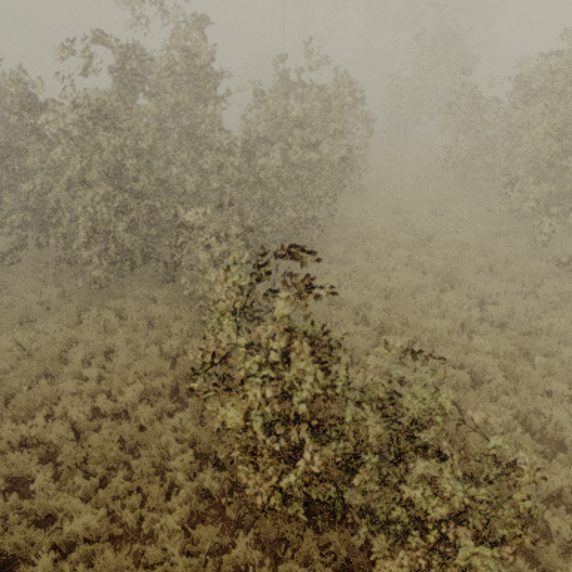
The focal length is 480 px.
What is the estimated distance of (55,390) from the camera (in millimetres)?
9765

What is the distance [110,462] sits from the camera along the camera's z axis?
8523mm

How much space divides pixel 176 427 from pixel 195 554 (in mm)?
2563

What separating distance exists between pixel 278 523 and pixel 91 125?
9500mm

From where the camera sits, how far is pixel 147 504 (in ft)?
24.8

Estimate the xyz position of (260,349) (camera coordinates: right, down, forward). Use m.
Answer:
(-0.34, 0.79, 5.89)

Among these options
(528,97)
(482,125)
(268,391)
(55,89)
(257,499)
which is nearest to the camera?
(268,391)

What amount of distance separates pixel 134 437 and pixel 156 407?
986 millimetres

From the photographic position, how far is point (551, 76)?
42.2ft

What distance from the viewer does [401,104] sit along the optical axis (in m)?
24.3

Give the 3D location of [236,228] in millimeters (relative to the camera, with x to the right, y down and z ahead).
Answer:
(-1126, -1273, 10415)

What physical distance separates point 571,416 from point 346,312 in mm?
4791

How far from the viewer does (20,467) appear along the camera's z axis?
26.8ft

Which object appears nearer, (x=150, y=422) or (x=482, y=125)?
(x=150, y=422)

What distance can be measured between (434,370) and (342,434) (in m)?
4.40

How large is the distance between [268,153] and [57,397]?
8.83m

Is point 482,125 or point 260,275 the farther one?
point 482,125

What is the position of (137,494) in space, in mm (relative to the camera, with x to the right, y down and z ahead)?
(-2624, 3641, 8037)

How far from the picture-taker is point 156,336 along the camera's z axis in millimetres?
11682

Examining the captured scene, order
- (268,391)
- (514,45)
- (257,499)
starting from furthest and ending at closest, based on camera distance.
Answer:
(514,45), (257,499), (268,391)

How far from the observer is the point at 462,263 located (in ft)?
44.2
